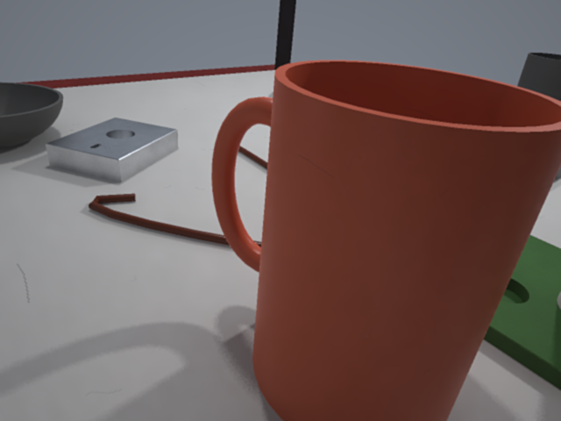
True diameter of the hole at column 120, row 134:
2 cm
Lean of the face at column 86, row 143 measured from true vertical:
90 degrees
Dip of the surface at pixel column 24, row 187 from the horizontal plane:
0 degrees
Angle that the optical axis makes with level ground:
29 degrees
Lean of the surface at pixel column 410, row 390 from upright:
0 degrees
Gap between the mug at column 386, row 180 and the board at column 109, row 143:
13 cm
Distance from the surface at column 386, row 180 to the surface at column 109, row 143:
27 cm
